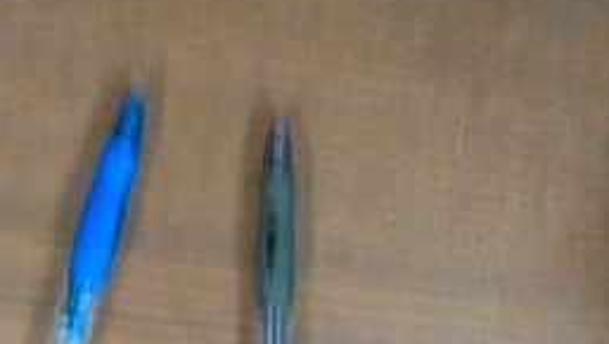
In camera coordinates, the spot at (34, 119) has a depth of 22.0 cm.
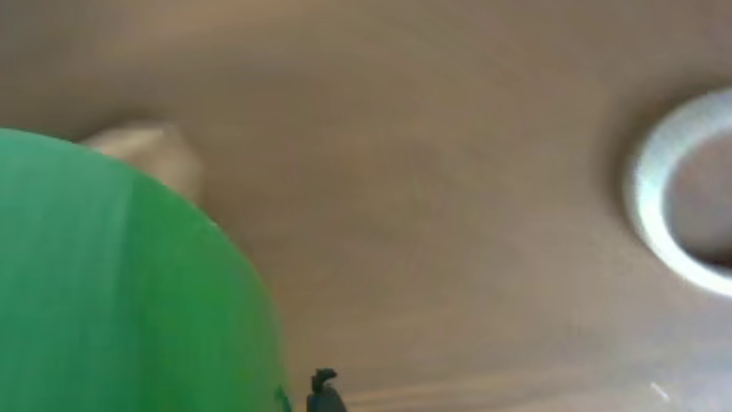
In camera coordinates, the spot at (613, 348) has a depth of 35.2 cm.
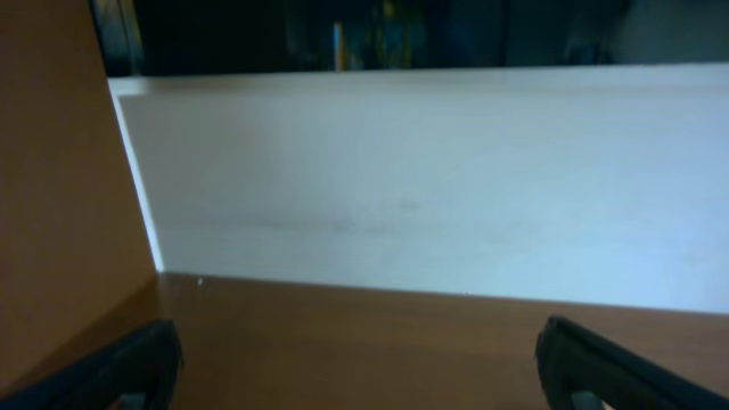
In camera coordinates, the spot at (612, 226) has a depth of 58.9 cm.
